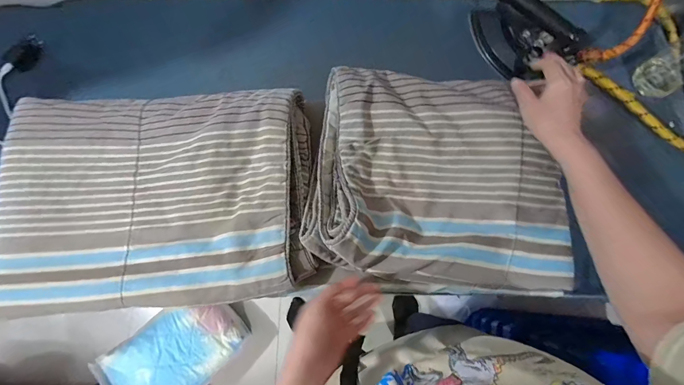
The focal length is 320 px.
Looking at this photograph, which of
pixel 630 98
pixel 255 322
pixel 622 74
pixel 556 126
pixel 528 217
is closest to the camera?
pixel 556 126

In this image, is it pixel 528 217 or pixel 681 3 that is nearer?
pixel 528 217

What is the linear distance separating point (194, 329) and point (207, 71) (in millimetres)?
882

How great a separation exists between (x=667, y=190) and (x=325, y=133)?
0.626 m

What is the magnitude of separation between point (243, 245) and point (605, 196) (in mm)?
468

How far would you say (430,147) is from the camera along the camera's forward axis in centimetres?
50.4

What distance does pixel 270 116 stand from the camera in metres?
0.505

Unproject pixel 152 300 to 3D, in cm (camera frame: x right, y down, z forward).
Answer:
(-28.2, 16.2, 48.3)

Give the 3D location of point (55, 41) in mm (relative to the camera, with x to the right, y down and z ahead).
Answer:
(-634, -336, 720)

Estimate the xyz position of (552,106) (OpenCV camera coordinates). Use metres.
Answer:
(0.273, -0.111, 0.412)

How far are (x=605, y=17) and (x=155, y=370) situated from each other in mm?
1529

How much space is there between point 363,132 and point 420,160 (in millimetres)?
103

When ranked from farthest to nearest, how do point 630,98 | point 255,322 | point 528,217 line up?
point 255,322 → point 630,98 → point 528,217

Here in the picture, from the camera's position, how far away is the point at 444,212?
503 millimetres

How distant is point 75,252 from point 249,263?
0.920 feet

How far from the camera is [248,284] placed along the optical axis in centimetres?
46.1

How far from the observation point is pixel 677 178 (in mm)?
565

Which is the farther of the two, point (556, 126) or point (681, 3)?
point (681, 3)

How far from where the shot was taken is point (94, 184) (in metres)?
0.529

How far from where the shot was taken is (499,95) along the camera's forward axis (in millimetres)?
517

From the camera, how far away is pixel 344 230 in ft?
1.427

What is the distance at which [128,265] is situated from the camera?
1.623ft

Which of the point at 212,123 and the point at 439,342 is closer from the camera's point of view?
the point at 439,342
